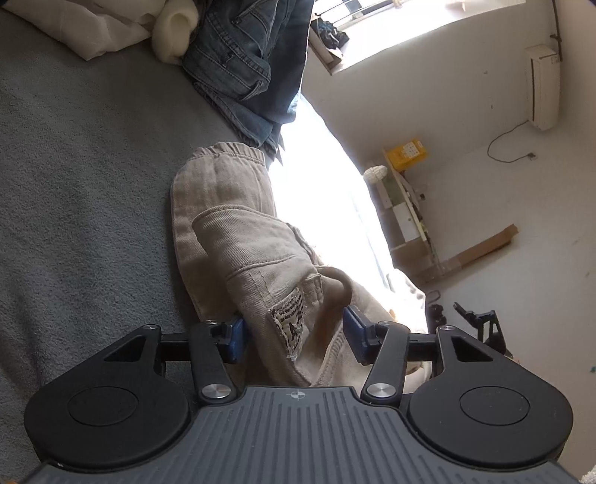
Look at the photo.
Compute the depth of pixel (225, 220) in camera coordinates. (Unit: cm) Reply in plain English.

Pixel (225, 220) has a depth from the camera of 16.5cm.

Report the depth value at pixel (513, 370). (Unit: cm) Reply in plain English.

Pixel (513, 370) appears at a camera distance of 5.8cm.

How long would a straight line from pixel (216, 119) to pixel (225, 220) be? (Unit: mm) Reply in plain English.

A string stretched from pixel (216, 119) to pixel (225, 220) would measure 226mm.

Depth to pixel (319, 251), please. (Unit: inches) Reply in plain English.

Pixel (319, 251) appears at a camera distance of 17.5in.

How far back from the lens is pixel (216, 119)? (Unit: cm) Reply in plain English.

Seen from the camera, pixel (216, 119) lies at a depth of 32.4cm.

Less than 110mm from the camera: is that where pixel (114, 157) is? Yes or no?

no

